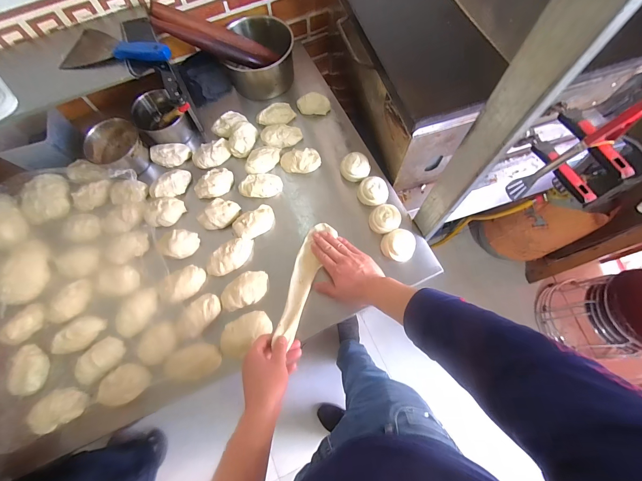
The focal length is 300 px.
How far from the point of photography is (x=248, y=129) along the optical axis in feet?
2.481

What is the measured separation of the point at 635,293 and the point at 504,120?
1.203 metres

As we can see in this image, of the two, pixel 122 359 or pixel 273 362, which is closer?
pixel 273 362

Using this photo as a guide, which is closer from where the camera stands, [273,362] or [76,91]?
[273,362]

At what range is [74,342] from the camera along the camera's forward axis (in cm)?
59.8

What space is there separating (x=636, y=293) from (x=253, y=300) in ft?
4.373

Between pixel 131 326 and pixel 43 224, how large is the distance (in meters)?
0.351

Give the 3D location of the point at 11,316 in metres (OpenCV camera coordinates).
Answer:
(-0.646, 0.159, 0.627)

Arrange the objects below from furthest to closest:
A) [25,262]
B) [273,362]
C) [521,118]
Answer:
[25,262] → [273,362] → [521,118]

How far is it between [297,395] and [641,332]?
1.330 metres

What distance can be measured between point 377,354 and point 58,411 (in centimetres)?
116.1

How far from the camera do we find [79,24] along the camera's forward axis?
65.8cm

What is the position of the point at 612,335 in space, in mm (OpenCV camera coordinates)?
(1086, 355, 1117)

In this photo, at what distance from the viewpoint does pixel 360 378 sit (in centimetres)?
89.9

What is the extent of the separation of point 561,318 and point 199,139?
1.755 meters

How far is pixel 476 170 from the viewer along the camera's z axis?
0.418 metres

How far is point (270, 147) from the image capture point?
0.753m

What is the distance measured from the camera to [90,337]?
61.5 centimetres

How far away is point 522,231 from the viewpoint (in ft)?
3.965

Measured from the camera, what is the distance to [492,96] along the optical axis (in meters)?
0.339

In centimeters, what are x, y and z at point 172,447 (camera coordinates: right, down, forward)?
(-69.9, 97.2, 140.7)

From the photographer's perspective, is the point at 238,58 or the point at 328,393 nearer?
the point at 238,58

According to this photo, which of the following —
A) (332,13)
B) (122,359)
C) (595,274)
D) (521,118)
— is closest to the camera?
(521,118)
